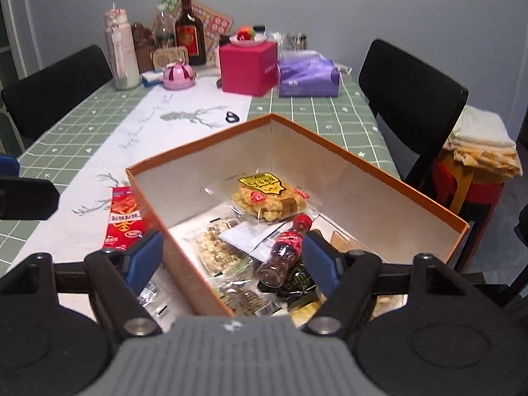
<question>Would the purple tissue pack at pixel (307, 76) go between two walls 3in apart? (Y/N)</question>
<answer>N</answer>
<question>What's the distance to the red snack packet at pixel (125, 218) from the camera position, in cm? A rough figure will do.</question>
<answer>42cm</answer>
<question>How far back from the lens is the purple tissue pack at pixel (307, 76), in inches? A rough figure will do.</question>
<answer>28in</answer>
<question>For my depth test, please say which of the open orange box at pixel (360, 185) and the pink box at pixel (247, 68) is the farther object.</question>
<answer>the pink box</answer>
